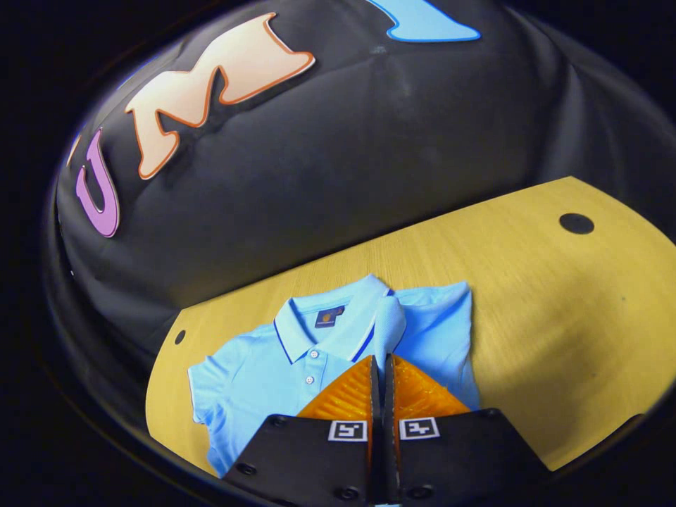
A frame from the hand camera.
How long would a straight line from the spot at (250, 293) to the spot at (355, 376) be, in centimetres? It's about 35.5 centimeters.
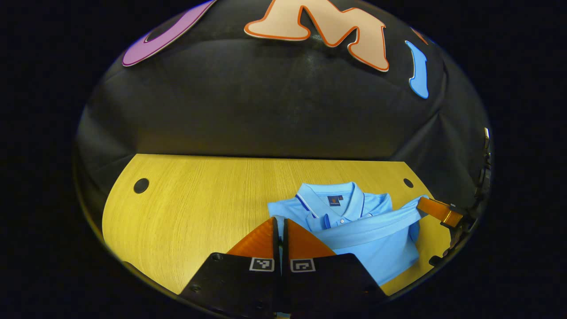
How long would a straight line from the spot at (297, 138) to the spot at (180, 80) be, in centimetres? It's about 30.4 centimeters.
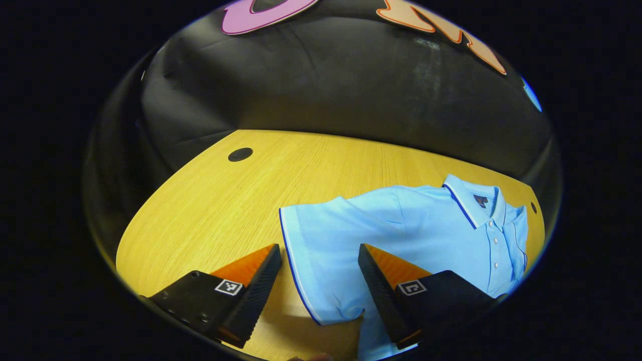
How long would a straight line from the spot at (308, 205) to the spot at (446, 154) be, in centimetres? It's about 34.3 centimeters.
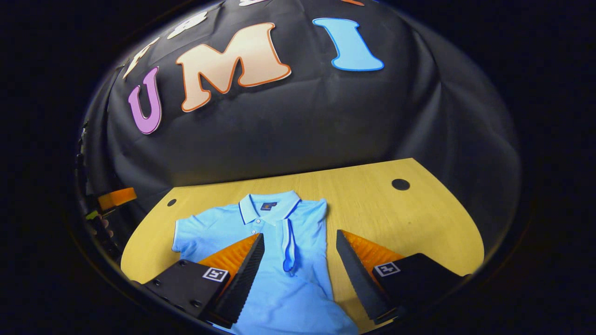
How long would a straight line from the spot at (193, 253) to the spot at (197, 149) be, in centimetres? It's about 37.2 centimeters.
